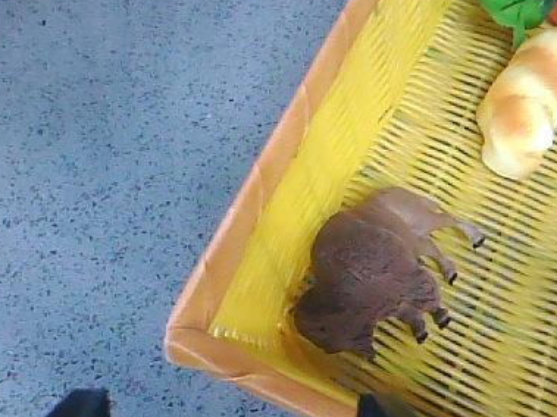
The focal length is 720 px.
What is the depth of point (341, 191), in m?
0.33
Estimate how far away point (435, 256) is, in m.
0.33
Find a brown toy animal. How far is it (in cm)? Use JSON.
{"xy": [371, 275], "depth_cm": 28.7}
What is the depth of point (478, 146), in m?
0.36
